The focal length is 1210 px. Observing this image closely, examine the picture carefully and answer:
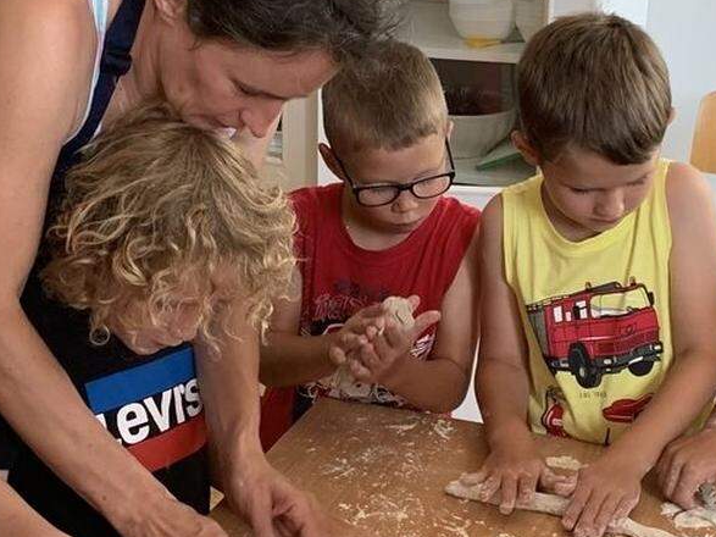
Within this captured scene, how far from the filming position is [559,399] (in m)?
1.66

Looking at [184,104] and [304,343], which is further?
[304,343]

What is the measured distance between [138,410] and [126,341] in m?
0.10

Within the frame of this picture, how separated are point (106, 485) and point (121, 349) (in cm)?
20

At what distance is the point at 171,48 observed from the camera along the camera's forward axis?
4.40ft

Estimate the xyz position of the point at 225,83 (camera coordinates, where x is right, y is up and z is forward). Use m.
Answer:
(-0.14, 0.20, 1.32)

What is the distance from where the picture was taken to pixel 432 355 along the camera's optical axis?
1751 millimetres

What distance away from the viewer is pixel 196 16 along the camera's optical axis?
1295 mm

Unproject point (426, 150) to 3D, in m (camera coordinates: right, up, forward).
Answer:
(0.09, 0.16, 1.68)

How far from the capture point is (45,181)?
127 centimetres

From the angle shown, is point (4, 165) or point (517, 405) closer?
point (4, 165)

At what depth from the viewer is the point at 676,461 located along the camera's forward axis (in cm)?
141

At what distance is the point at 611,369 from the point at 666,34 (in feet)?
6.01

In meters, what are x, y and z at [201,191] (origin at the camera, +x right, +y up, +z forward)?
(-0.17, 0.08, 1.28)

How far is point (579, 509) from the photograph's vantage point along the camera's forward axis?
1.33m

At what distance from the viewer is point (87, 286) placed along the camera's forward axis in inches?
51.5

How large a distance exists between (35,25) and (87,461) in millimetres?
457

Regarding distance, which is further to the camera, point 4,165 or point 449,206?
point 449,206

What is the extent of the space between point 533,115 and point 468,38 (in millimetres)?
1353

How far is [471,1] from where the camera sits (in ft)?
9.46

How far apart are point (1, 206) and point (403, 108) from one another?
2.06 ft
